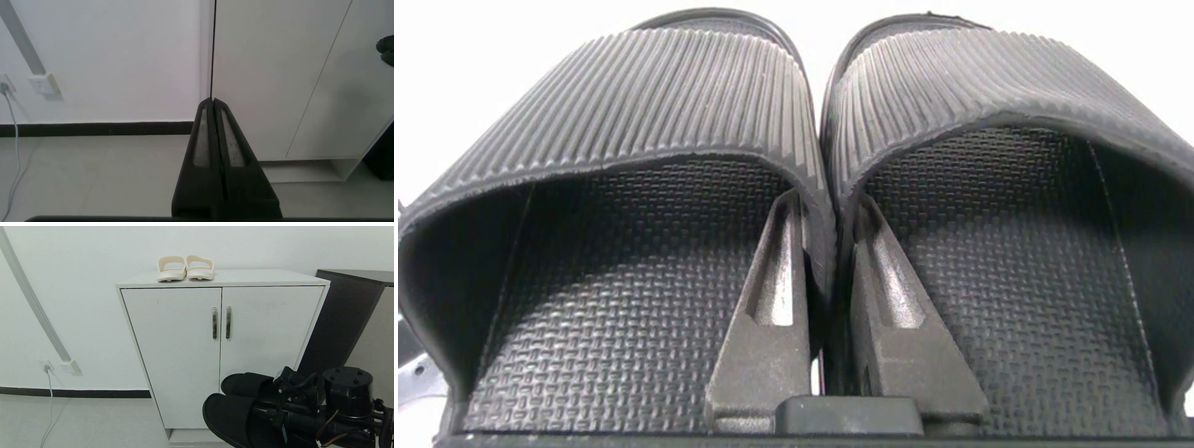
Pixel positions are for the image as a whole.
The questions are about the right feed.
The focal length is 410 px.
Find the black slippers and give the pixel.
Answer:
[821,162]

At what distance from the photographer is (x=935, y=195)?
0.124 m

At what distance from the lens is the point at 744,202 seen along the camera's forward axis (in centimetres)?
12.0

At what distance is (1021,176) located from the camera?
131 mm
